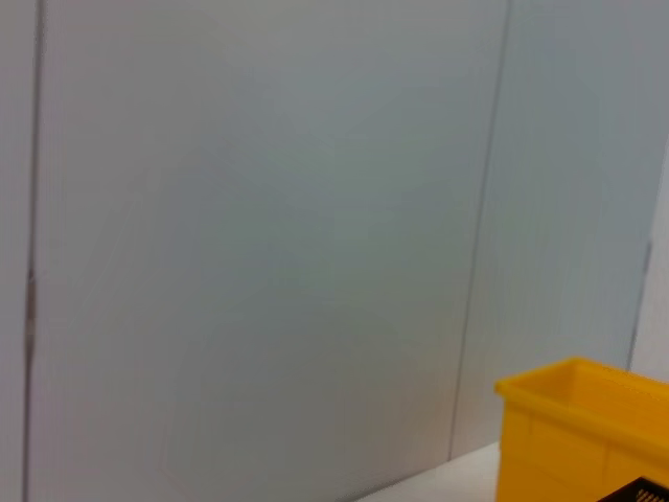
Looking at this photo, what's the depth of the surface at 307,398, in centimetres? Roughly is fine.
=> Its depth is about 51 cm.
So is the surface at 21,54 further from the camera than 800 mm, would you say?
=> No.
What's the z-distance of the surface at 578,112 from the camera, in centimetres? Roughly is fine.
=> Approximately 70 cm.
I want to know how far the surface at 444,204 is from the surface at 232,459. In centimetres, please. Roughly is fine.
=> I get 28 cm.
